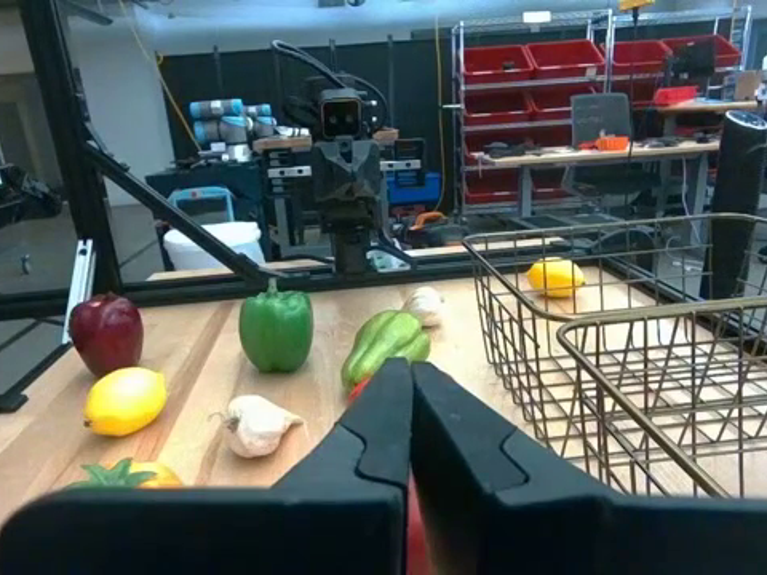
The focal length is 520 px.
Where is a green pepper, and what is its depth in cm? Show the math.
Pixel: (277, 326)
Edges: (240, 325), (312, 325)
Size in pixels = 312 - 240 = 72 px
Real size ≈ 6.9 cm
Depth = focal length * real size / size in pixels = 520 * 6.9 / 72 = 49.8 cm
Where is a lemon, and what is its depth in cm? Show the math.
Pixel: (125, 404)
Edges: (125, 369), (125, 435)
Size in pixels = 435 - 369 = 66 px
Real size ≈ 5.4 cm
Depth = focal length * real size / size in pixels = 520 * 5.4 / 66 = 42.5 cm
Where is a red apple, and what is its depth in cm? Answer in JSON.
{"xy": [107, 329], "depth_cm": 52.0}
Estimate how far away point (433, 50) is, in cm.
439.1
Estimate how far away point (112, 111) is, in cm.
495.2
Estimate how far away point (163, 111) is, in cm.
492.9
